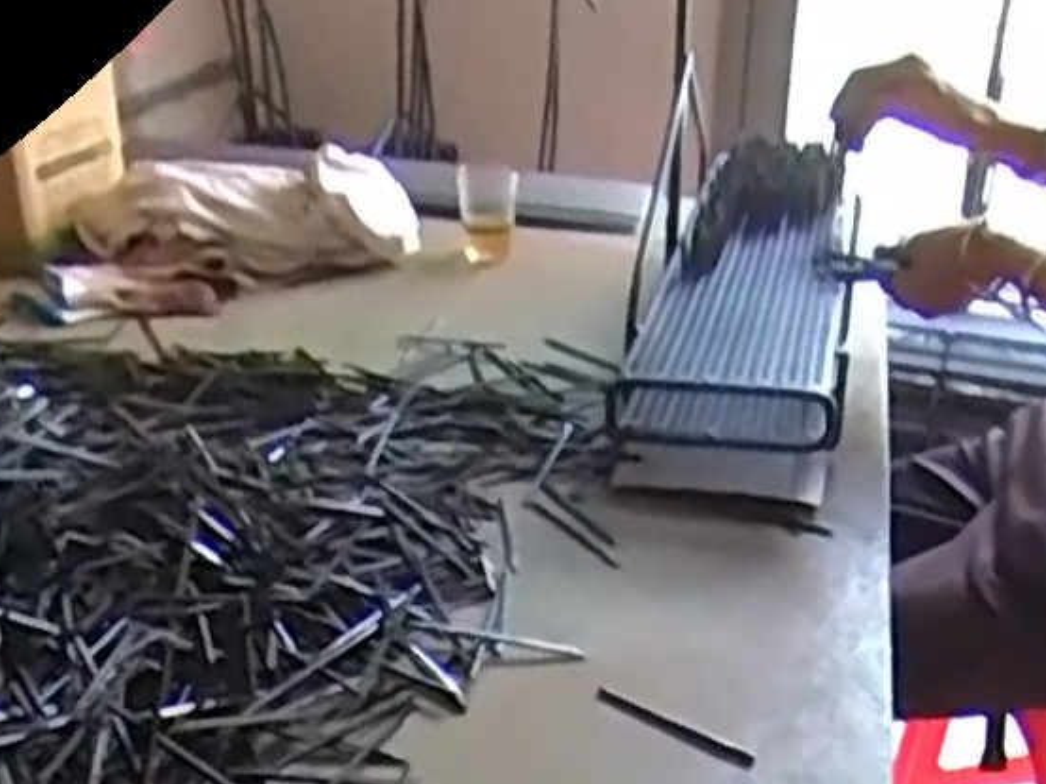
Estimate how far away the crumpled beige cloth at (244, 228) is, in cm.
122.9
